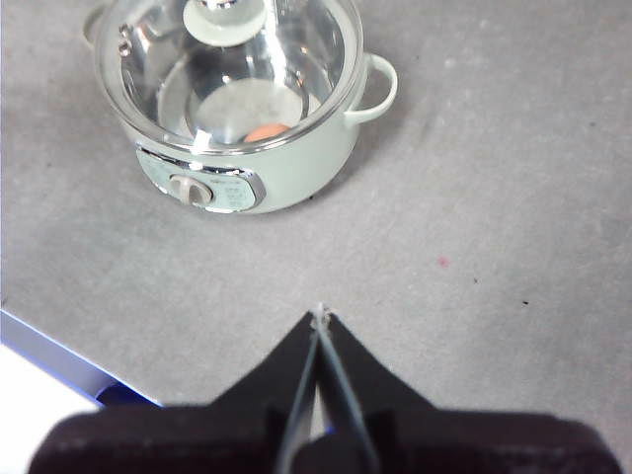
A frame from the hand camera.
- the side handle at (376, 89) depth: 54.6 centimetres.
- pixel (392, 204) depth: 49.2 centimetres.
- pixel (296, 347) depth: 10.4 centimetres.
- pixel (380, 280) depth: 46.1 centimetres.
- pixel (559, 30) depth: 58.1 centimetres.
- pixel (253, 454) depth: 5.3 centimetres.
